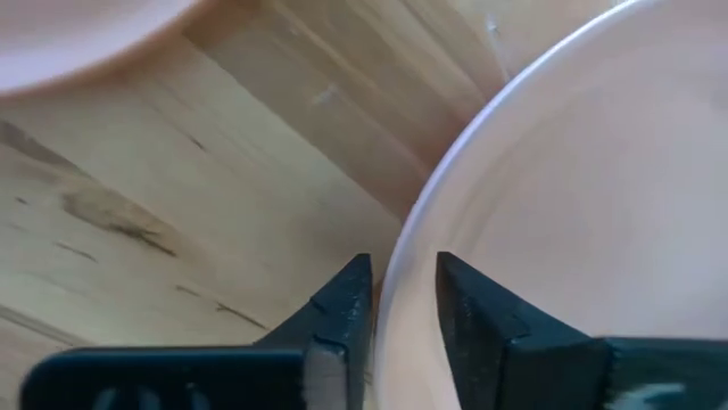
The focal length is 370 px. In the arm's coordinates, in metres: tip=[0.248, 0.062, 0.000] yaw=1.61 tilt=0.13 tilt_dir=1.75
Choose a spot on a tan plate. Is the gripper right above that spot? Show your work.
Tan plate: pixel (575, 195)
Going straight down, the gripper lands at: (407, 268)
Gap right in the picture: about 0.057 m
Gap up in the picture: about 0.018 m
Picture right, in the arm's axes = (cos(yaw), sin(yaw)) = (cos(1.61), sin(1.61)) = (-0.039, 0.999)
Picture up, in the arm's axes = (-sin(yaw), cos(yaw)) = (-0.999, -0.039)
Move = gap right * picture right + gap up * picture up = 0.057 * (-0.039, 0.999) + 0.018 * (-0.999, -0.039) = (-0.020, 0.056) m
Goal = tip + move = (0.248, 0.062) + (-0.020, 0.056) = (0.228, 0.118) m
Distance to move = sqrt((-0.020)^2 + 0.056^2) = 0.059 m
Lined up (within 0.02 m)? 0.059 >= 0.02, so no
